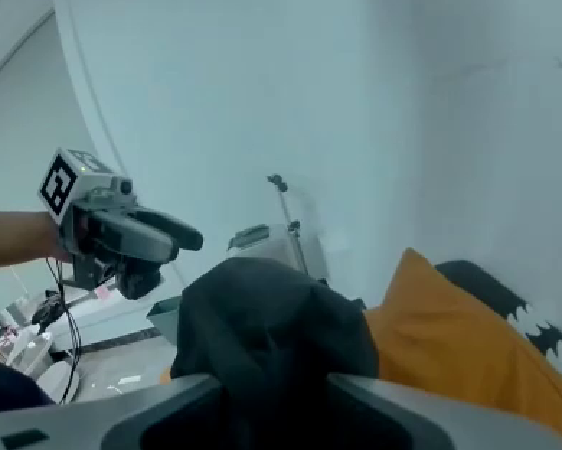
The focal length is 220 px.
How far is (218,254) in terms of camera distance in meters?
1.14

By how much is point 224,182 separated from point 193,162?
174 mm

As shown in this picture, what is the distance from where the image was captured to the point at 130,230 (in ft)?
0.56

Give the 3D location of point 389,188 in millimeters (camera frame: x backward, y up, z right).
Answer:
(-680, 126, 350)

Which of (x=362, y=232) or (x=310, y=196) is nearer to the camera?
(x=362, y=232)

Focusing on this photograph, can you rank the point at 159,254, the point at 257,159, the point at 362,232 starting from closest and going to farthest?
the point at 159,254, the point at 362,232, the point at 257,159

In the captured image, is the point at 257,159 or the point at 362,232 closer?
the point at 362,232

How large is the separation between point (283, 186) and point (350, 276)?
0.53 meters

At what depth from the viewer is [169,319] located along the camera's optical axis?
3.482 feet

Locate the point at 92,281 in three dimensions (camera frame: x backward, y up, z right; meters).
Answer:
(-0.181, -0.053, -0.202)

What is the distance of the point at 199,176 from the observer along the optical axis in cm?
102.1

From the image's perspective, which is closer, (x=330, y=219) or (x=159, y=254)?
(x=159, y=254)

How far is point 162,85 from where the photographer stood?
0.88m

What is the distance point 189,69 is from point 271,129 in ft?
1.54

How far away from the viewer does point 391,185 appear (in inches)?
26.37

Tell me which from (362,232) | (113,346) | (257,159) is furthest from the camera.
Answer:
(113,346)

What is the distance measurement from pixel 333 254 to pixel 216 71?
3.369 ft

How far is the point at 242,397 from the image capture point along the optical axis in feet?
0.26

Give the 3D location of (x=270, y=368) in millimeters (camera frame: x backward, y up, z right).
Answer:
(-89, -68, -5)

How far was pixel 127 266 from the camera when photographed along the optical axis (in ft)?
0.63

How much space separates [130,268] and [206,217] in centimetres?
91.6

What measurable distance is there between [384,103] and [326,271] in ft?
2.72

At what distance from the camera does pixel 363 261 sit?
92.8 cm
